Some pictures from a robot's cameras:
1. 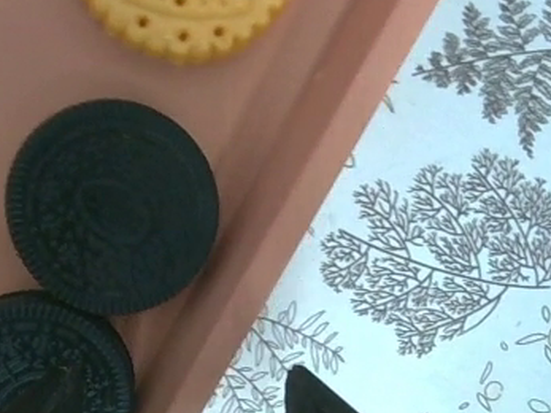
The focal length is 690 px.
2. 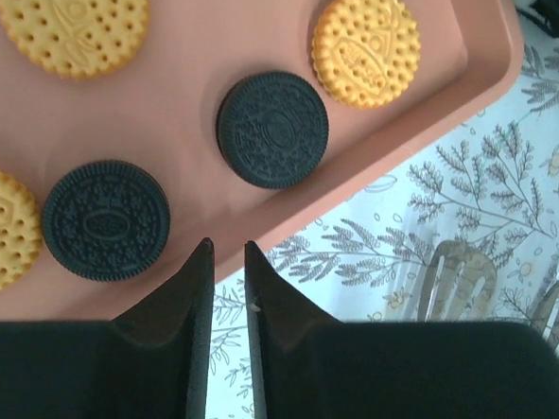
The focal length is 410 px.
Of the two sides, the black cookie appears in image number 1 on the left.
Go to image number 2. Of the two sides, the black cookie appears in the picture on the left.
